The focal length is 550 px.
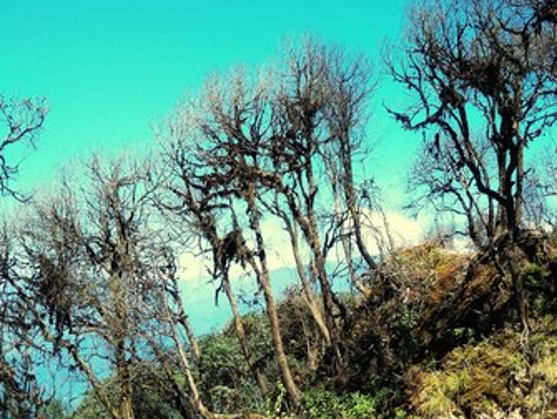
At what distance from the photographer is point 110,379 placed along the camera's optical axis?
20857 mm

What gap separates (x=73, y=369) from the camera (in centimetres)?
1660

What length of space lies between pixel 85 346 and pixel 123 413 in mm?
2350

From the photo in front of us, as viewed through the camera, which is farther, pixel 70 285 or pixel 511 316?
pixel 70 285

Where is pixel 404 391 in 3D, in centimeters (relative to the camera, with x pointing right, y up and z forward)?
(261, -374, 1163)

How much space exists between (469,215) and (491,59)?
29.8 ft

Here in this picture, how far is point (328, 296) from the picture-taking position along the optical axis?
1670 cm

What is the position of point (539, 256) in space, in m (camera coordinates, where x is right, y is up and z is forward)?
(5.96, -1.05, 12.58)

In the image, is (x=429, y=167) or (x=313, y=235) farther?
(x=429, y=167)

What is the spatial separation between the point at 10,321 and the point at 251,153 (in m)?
8.16

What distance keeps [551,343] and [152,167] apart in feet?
40.9

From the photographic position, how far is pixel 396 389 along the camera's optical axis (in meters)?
11.9

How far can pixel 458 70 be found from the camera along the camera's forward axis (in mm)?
11892

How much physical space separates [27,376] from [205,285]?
6.08m

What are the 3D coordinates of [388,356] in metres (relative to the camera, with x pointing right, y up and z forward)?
(2.67, -3.54, 13.59)

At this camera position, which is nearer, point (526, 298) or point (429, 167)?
point (526, 298)

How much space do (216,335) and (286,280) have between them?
14.4ft

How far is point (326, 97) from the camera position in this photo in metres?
16.8

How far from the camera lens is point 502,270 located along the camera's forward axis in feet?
42.0

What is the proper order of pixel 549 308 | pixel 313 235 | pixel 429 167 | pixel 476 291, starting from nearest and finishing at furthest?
pixel 549 308 < pixel 476 291 < pixel 313 235 < pixel 429 167

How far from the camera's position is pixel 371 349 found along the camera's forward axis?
14821 mm

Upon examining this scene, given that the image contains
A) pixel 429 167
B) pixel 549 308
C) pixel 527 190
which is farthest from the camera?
pixel 527 190

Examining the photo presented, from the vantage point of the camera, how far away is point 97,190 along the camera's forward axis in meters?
17.4
